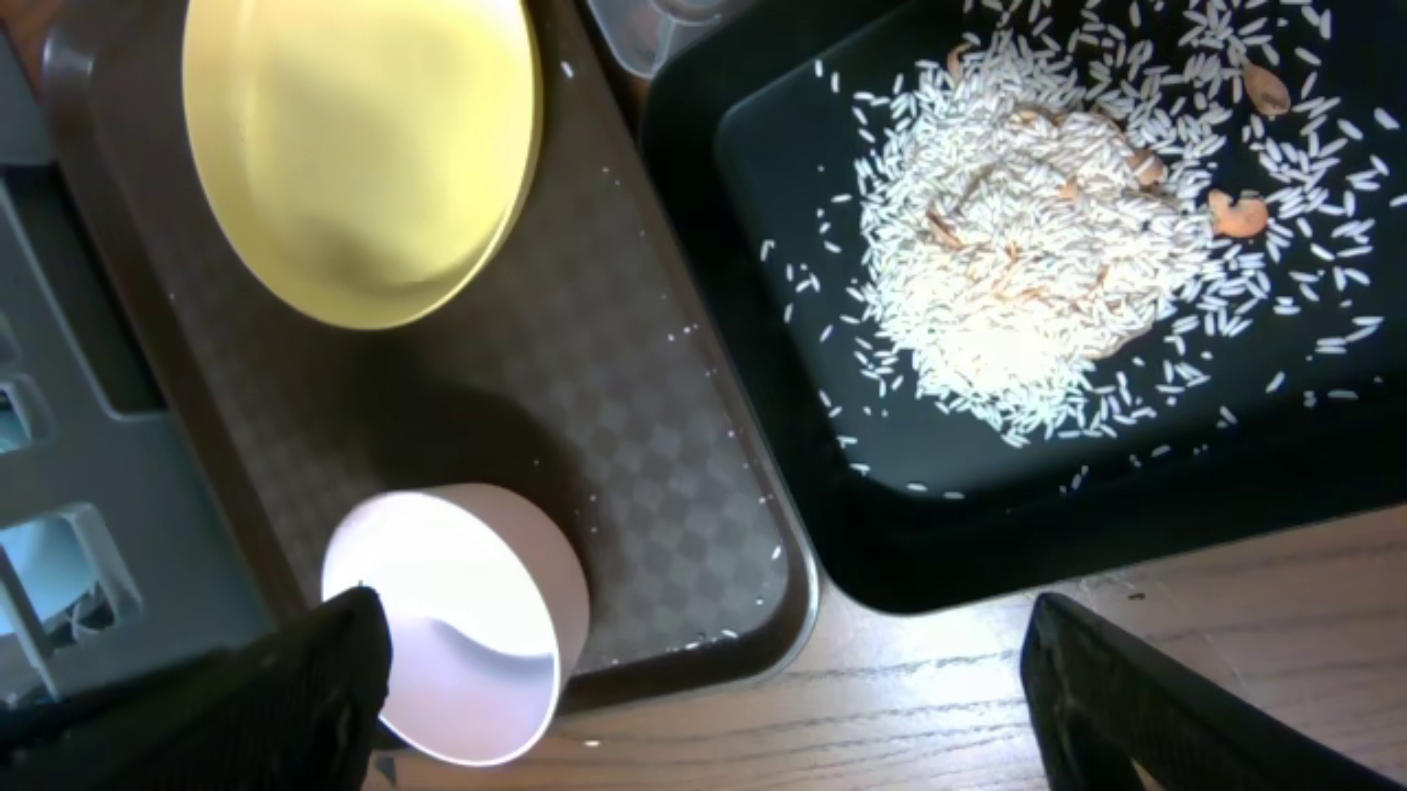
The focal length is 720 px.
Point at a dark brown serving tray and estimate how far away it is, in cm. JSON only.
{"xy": [555, 394], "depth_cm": 29.9}
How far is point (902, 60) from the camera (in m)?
0.23
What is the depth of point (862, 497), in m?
0.26
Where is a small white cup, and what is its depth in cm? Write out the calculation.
Location: (491, 691)
Edge pixels: (410, 493), (529, 745)
Size in the image = sqrt((529 - 410)**2 + (745 - 493)**2) = 279 px
Physical size ~ 11.5 cm
Distance from the camera = focal length * physical size / size in the image = 720 * 11.5 / 279 = 29.7 cm
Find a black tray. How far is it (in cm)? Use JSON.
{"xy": [750, 121], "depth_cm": 24.8}
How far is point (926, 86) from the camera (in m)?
0.22
